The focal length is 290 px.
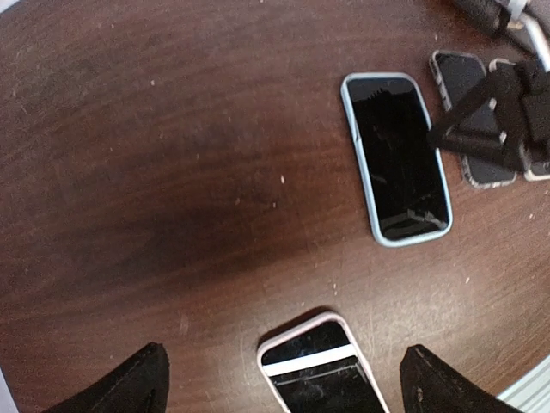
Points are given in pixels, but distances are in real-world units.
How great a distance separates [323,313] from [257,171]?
12.3cm

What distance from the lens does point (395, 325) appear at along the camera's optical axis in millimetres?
221

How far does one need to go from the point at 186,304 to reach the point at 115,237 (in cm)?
8.2

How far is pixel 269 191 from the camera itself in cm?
22.7

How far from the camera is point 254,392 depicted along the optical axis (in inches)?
8.21

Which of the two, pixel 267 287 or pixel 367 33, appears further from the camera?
pixel 367 33

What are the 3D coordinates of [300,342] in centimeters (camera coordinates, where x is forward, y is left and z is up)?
(20.4, -1.3, -9.5)

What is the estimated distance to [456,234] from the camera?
0.234m

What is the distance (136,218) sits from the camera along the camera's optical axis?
21.7 centimetres

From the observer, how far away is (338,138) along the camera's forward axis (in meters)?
0.235

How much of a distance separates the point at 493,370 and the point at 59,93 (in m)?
0.546

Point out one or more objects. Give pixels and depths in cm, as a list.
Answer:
- white-rimmed phone [318,370]: 20.2 cm

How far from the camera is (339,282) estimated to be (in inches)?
8.76

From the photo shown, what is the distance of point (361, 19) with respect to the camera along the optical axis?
253 millimetres

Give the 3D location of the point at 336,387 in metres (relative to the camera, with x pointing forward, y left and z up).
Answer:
(0.202, -0.043, -0.138)

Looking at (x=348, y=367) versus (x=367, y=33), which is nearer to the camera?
(x=348, y=367)

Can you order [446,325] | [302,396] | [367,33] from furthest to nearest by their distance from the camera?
[367,33], [446,325], [302,396]

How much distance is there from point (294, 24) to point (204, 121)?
0.448 ft
